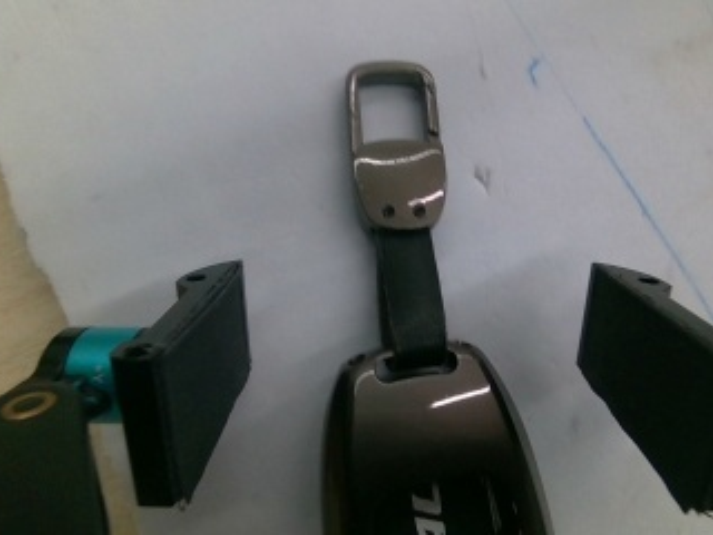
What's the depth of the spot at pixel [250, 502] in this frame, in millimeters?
approximately 98 millimeters
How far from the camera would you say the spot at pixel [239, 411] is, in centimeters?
approximately 10 centimeters
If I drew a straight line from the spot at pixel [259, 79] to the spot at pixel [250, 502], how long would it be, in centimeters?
approximately 10 centimeters
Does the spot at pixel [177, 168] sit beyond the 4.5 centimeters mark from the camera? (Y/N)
Y
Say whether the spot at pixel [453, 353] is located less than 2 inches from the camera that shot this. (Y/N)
N
